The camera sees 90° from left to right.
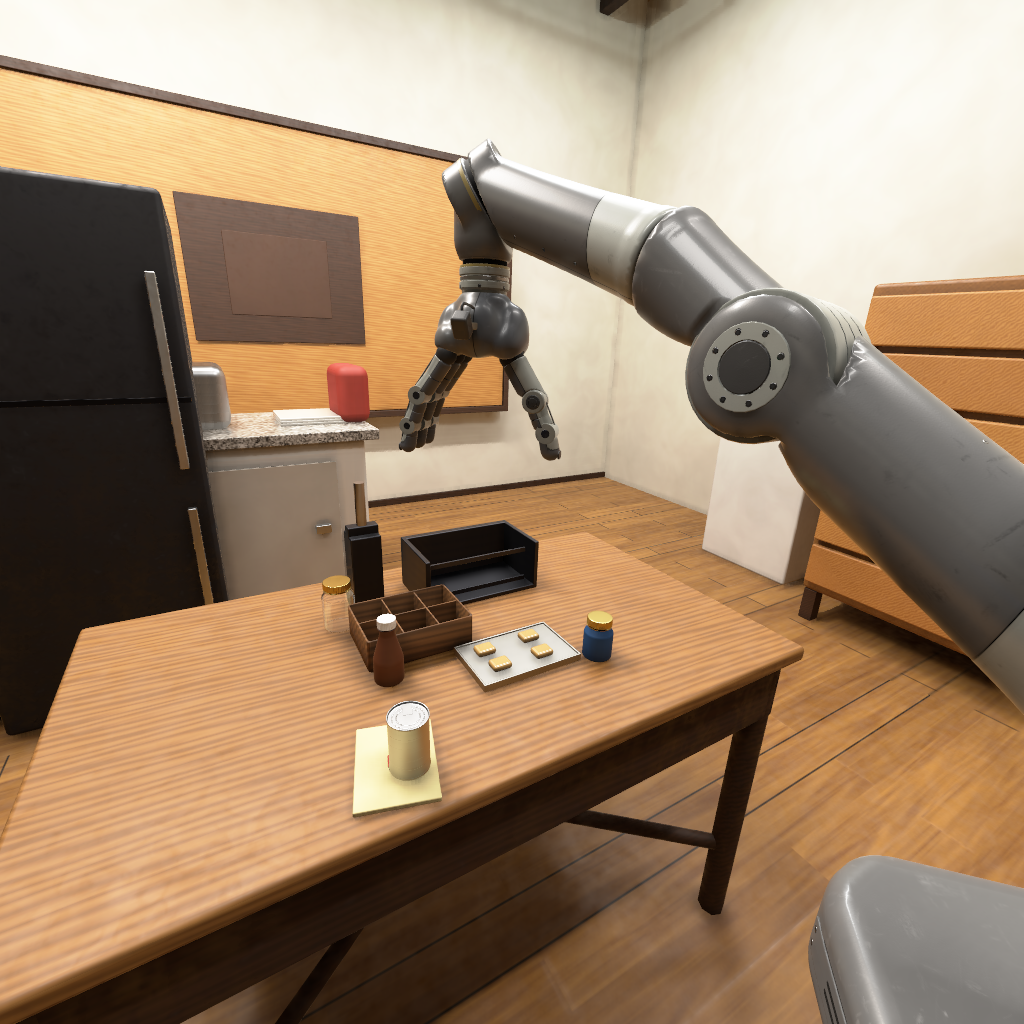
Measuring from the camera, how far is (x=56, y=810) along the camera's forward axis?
683 millimetres

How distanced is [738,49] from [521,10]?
164.1 centimetres

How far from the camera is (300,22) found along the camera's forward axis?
10.658 ft

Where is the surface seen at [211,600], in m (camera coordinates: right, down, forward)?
(-1.185, 0.349, 2.014)

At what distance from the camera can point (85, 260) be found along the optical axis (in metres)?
1.582

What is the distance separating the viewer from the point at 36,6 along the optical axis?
106.16 inches

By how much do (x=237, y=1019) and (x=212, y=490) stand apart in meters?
1.737

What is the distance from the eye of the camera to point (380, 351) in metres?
3.937

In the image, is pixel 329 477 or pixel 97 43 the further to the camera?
pixel 97 43

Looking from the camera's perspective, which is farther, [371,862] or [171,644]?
[171,644]

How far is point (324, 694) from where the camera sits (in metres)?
0.918

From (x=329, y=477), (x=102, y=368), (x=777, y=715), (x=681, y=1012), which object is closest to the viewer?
(x=681, y=1012)

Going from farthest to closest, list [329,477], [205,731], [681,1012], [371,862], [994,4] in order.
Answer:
[994,4] → [329,477] → [681,1012] → [205,731] → [371,862]

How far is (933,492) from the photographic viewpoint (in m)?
0.284

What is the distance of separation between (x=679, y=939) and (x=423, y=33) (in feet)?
16.809

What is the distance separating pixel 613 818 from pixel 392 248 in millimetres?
3845

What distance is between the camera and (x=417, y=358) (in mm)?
4096

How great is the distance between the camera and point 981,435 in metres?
0.293

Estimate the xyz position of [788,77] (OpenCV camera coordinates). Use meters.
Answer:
(1.865, -2.930, 3.446)

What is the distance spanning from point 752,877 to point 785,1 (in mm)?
4974

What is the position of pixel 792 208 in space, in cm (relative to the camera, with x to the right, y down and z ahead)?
(194.3, -210.2, 353.9)

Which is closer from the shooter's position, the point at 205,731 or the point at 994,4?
the point at 205,731

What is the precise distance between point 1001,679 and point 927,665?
286.8cm
